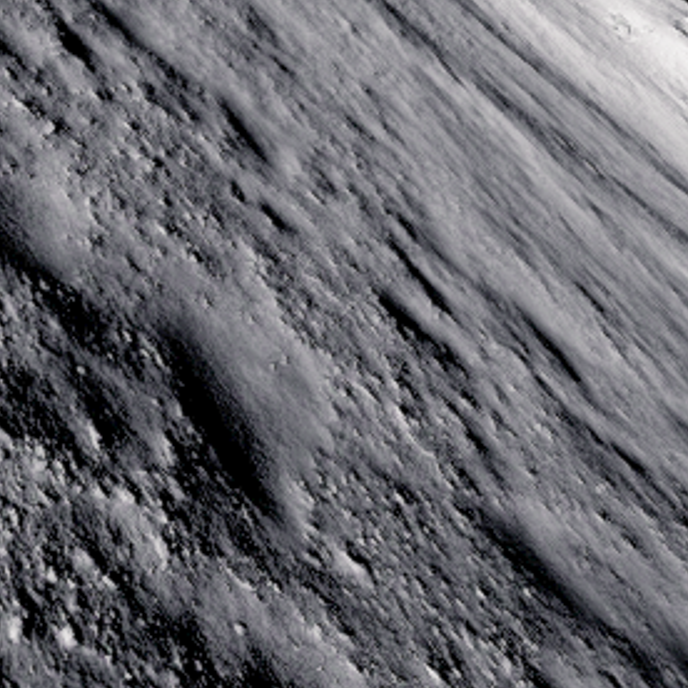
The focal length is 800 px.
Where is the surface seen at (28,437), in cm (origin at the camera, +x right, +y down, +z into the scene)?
(-131, 38, 326)

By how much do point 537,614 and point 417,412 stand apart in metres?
1.43

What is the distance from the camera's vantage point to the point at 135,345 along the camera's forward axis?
424cm

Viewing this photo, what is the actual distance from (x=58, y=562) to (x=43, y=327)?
123cm

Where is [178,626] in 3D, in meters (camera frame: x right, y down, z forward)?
(-0.66, 1.05, 3.24)

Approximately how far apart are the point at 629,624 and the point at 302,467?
2.76 m

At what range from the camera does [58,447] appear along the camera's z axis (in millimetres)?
3354

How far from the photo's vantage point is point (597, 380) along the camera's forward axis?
31.7 ft

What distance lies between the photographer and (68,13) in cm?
658

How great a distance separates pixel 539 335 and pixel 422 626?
5492 mm

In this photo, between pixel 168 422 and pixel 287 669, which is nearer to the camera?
pixel 287 669

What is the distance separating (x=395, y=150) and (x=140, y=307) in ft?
22.6

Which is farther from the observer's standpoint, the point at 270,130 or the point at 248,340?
the point at 270,130

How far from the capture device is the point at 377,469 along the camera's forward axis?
17.0 ft

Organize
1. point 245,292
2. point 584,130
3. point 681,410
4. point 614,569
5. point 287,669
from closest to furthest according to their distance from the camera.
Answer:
point 287,669 → point 245,292 → point 614,569 → point 681,410 → point 584,130

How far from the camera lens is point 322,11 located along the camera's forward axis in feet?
45.6

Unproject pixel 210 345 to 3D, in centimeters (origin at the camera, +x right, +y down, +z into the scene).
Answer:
(-81, -1, 478)

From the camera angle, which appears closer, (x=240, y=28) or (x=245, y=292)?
(x=245, y=292)

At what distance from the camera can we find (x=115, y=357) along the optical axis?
13.2ft

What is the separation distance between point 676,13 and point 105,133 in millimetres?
74813

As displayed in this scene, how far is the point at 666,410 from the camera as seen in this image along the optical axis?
1072 centimetres

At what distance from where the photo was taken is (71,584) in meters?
2.98

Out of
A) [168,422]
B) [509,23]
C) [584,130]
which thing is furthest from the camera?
[509,23]
